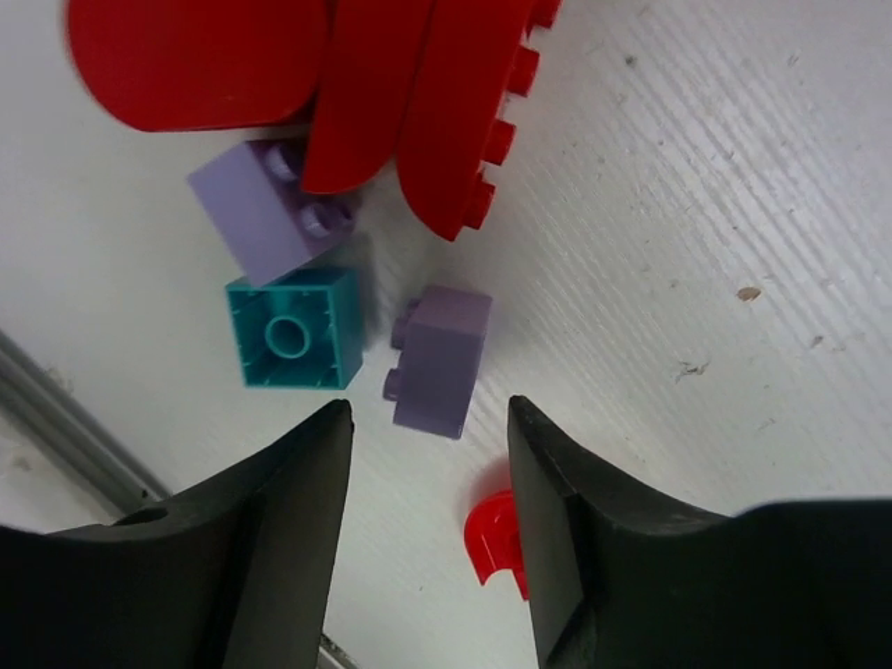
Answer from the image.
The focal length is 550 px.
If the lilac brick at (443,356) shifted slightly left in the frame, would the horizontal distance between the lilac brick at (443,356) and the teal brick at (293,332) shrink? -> yes
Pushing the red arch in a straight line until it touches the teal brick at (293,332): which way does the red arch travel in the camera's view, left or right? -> left
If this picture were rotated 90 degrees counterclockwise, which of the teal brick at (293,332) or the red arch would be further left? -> the teal brick
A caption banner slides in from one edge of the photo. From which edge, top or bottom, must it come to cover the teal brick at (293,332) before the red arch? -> top
